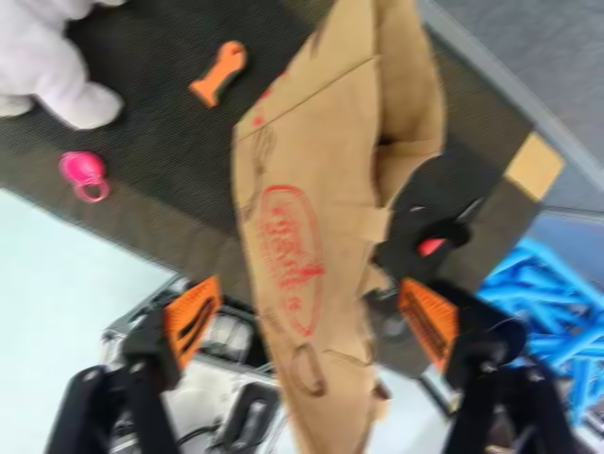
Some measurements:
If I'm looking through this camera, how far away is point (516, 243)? The camera is separated from point (516, 243) by 49.8 centimetres.
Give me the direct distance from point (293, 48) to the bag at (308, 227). The straight-line distance between point (293, 48) and the bag at (308, 227) is 34.3 centimetres.
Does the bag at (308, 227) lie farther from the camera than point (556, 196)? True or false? false
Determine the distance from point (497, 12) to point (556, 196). Measured point to point, point (497, 12) and point (556, 196) are 59.5 centimetres apart.
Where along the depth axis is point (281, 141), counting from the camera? The distance between the lens and point (281, 141) is 20.2 centimetres.
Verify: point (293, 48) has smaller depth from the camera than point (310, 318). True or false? false
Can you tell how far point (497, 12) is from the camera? The distance from the camera to point (497, 12) is 31.7 centimetres.
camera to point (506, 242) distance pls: The photo places point (506, 242) at a depth of 49.5 centimetres.
